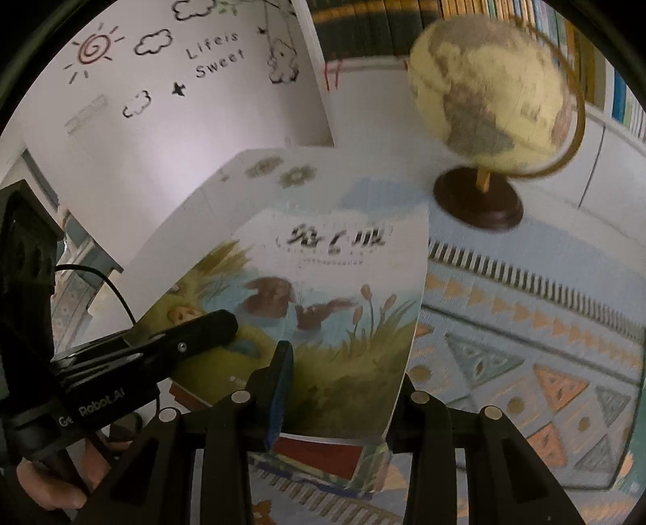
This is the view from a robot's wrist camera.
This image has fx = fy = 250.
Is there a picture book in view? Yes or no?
Yes.
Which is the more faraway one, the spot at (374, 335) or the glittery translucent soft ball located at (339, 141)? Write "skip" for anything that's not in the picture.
skip
